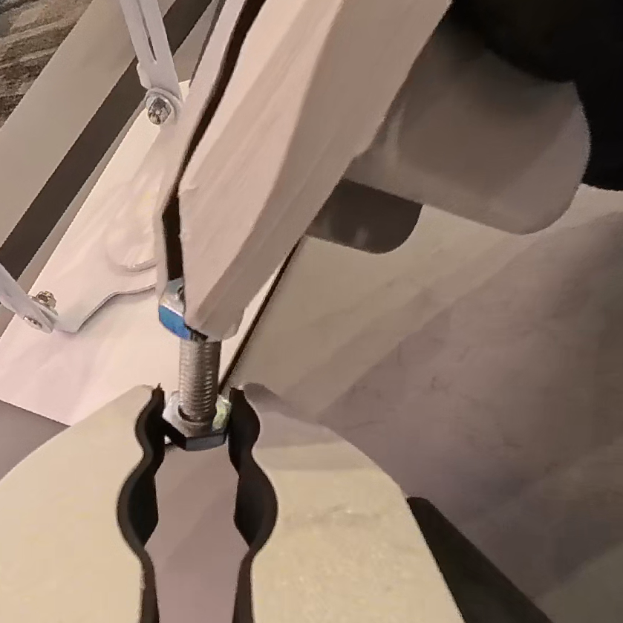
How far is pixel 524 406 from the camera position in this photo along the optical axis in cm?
18.8

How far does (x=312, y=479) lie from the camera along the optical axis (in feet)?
0.313

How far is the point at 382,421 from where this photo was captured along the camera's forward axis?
20.3 centimetres

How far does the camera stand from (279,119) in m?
0.087

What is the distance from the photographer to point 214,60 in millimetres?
124

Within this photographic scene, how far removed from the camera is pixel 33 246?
0.377 metres

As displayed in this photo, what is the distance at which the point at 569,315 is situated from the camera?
0.202 meters
